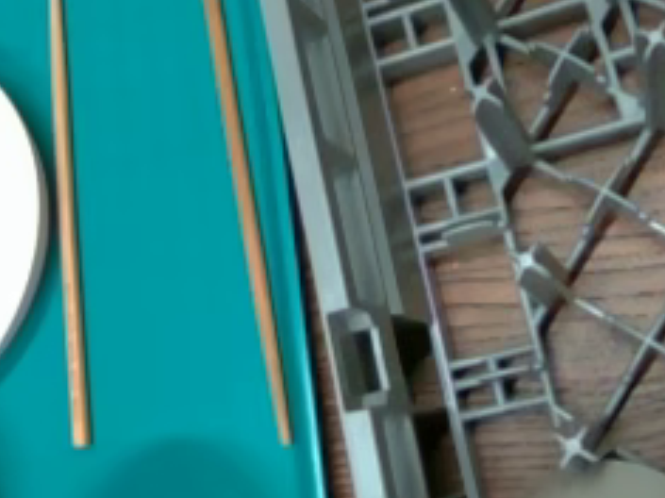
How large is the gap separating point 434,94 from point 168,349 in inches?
6.19

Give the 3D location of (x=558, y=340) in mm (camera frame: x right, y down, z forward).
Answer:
(84, 33, 344)

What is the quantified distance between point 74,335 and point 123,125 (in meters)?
0.098

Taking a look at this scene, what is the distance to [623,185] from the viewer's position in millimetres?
340

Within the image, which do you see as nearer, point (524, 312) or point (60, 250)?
point (524, 312)

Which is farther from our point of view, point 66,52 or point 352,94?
point 66,52

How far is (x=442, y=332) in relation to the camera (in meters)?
0.351

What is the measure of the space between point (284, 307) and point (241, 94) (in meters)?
0.097

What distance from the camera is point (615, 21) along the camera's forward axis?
0.345 meters

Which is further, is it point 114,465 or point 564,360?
point 114,465

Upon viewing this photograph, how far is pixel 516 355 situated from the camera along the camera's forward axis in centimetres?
34.3

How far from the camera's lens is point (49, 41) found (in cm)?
44.6

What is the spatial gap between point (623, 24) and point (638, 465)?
0.525 feet

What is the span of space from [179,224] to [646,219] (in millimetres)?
196

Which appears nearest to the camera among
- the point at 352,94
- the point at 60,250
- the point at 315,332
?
the point at 352,94

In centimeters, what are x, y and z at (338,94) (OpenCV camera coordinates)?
(0.2, -5.4, 31.7)

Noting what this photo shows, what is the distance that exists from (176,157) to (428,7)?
131mm

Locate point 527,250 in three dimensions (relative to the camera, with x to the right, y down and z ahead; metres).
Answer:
(0.074, 0.000, 0.351)

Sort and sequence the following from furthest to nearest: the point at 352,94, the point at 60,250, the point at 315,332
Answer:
1. the point at 60,250
2. the point at 315,332
3. the point at 352,94

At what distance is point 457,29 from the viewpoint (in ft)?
1.174

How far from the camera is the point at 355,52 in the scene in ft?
1.142

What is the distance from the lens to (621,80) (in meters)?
0.341

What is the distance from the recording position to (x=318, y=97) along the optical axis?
29.7cm
